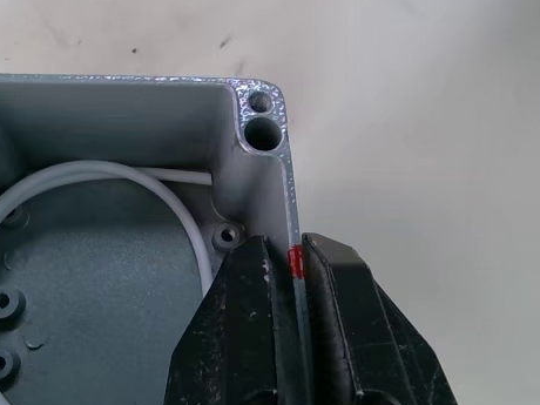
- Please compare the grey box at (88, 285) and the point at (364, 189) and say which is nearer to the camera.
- Of the two, the grey box at (88, 285) and the point at (364, 189), the one nearest the camera is the grey box at (88, 285).
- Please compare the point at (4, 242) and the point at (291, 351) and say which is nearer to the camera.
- Of the two, the point at (4, 242) and the point at (291, 351), the one nearest the camera is the point at (291, 351).
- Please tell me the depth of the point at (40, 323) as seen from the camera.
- The point at (40, 323) has a depth from the camera of 10.0 cm.
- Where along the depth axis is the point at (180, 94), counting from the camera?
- The range from the camera to the point at (180, 94) is 9.2 cm.
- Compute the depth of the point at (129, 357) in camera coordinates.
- The z-distance from the camera to the point at (129, 357) is 10.0 cm.
